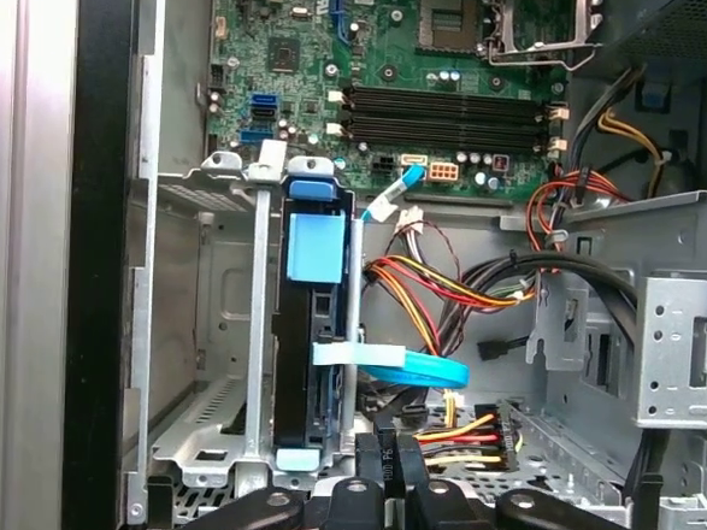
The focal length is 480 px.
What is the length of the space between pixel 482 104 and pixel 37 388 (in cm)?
29.8

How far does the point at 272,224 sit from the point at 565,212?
0.217 meters

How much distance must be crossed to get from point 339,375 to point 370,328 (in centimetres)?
14.5

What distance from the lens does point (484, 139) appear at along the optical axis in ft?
1.068

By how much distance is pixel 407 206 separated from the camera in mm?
339

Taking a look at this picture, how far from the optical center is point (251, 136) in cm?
31.9

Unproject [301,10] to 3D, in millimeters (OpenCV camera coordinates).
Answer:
(-35, -171, 321)

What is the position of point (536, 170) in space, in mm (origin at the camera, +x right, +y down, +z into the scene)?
(129, -66, 334)

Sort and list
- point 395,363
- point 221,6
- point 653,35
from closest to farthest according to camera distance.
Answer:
1. point 395,363
2. point 653,35
3. point 221,6

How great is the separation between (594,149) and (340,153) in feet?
0.606

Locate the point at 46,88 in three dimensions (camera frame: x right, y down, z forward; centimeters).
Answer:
(-21.7, -12.4, 33.5)

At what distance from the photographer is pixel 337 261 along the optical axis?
18.7cm

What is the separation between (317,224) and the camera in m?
0.186

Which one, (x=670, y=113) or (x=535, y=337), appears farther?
(x=670, y=113)

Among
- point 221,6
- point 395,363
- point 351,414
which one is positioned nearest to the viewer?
point 395,363

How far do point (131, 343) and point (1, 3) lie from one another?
0.311 meters

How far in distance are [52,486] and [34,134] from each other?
27.0 cm

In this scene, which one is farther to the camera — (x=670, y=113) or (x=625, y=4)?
(x=670, y=113)

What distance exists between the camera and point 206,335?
1.099ft

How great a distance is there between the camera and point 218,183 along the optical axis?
21.1cm

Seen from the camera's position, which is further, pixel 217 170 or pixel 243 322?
pixel 243 322

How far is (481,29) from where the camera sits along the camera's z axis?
1.084 feet

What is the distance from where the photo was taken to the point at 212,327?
0.336m
